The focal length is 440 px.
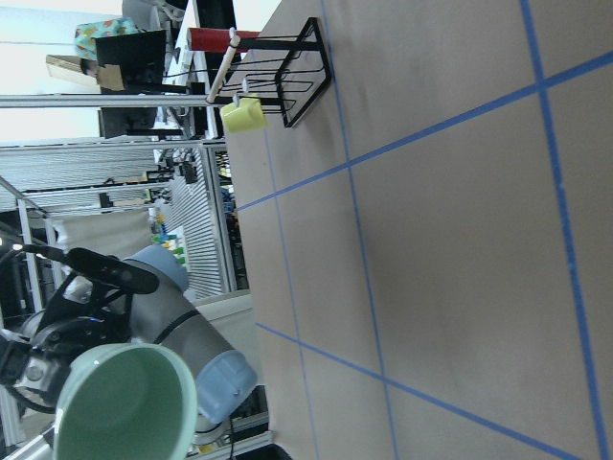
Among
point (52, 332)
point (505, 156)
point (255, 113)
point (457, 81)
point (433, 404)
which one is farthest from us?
point (255, 113)

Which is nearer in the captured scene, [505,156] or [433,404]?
[505,156]

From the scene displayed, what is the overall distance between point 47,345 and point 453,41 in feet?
1.792

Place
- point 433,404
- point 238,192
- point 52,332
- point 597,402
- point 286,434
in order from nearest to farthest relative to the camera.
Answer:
point 52,332 < point 597,402 < point 433,404 < point 286,434 < point 238,192

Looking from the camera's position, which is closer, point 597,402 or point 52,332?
point 52,332

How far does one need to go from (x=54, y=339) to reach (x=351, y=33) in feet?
2.071

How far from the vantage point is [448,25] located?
1.792 ft

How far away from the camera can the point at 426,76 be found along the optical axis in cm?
59.4

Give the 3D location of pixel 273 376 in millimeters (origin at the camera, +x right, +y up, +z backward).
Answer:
(-108, -478, -1431)

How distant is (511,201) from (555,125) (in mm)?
95

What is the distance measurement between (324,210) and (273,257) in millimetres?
383

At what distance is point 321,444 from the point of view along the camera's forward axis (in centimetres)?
112.6

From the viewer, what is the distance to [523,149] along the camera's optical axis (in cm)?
47.4

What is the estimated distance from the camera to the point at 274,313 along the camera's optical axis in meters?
1.334

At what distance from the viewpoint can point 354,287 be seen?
86.1cm

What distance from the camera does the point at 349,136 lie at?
800mm

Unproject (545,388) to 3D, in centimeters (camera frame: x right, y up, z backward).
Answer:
(26.6, -17.8, -49.0)

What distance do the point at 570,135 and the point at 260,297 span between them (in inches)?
45.14

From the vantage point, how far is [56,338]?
14.99 inches

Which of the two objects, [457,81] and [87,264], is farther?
[457,81]

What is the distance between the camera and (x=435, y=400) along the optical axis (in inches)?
26.59

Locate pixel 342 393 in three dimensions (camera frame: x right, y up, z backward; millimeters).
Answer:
(79, -364, -975)

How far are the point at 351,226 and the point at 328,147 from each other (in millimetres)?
169
